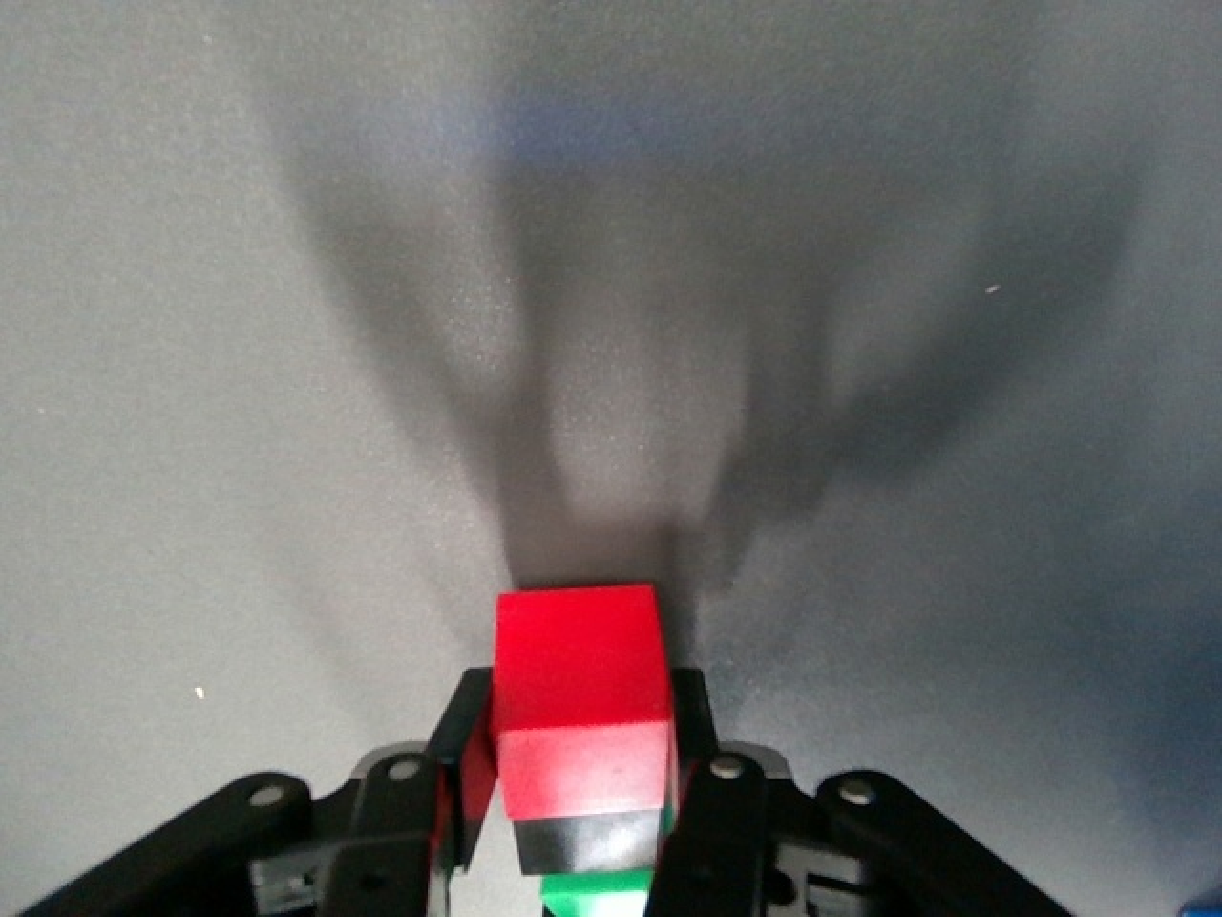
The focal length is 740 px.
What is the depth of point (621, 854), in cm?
18.6
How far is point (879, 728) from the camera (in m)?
0.20
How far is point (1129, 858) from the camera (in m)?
0.24
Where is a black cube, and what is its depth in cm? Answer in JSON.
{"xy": [592, 839], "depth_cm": 18.1}
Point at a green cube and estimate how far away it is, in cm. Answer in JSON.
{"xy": [604, 889], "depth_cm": 18.8}
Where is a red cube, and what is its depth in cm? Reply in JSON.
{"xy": [577, 667], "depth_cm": 14.8}
